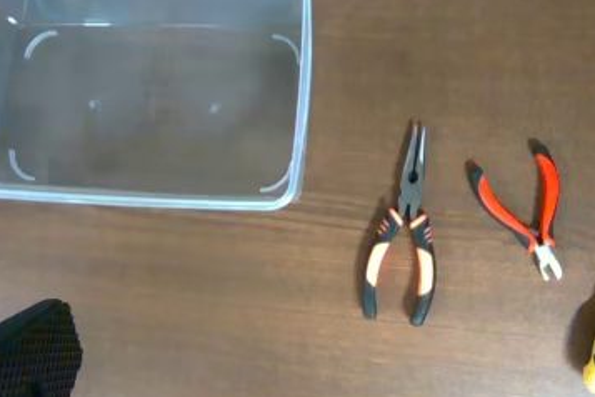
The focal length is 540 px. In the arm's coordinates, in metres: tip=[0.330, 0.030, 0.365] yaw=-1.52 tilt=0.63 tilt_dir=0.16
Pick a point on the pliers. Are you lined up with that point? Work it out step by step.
Pliers: pixel (405, 214)
Spot straight below the gripper: (371, 262)
Error right in the picture ≈ 0.030 m
Error up in the picture ≈ 0.041 m
Picture right, in the arm's axes = (cos(yaw), sin(yaw)) = (cos(-1.52), sin(-1.52)) = (0.051, -0.999)
Picture up, in the arm's axes = (-sin(yaw), cos(yaw)) = (0.999, 0.051)
Move = error right · picture right + error up · picture up = 0.030 · (0.051, -0.999) + 0.041 · (0.999, 0.051) = (0.042, -0.028) m
Target = tip + move = (0.330, 0.030) + (0.042, -0.028) = (0.372, 0.002) m
Length of the move = √(0.042² + (-0.028)²) = 0.050 m
Lined up (within 0.02 m)? 0.050 ≥ 0.02, so no
